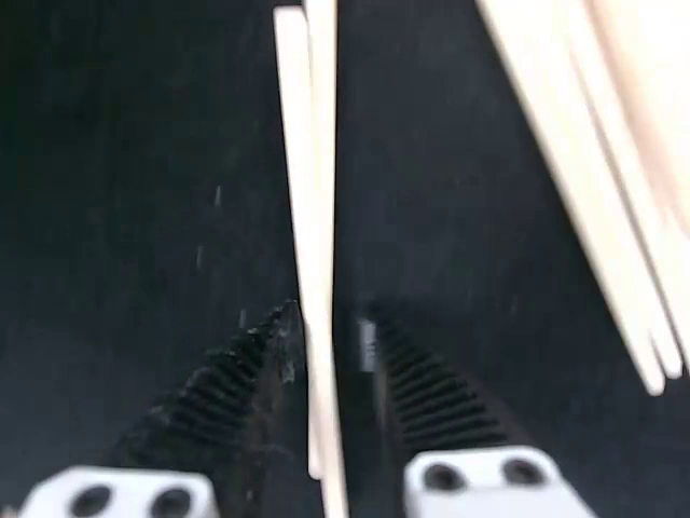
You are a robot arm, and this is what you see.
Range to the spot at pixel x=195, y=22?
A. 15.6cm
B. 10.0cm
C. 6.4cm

B

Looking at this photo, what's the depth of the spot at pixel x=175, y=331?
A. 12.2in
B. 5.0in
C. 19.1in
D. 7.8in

B

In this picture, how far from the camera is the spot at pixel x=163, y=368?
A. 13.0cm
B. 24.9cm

A

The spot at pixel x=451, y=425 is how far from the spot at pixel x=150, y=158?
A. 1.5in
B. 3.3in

B

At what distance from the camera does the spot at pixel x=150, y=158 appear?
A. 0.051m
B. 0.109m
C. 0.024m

B

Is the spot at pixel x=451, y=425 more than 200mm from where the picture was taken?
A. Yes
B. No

B

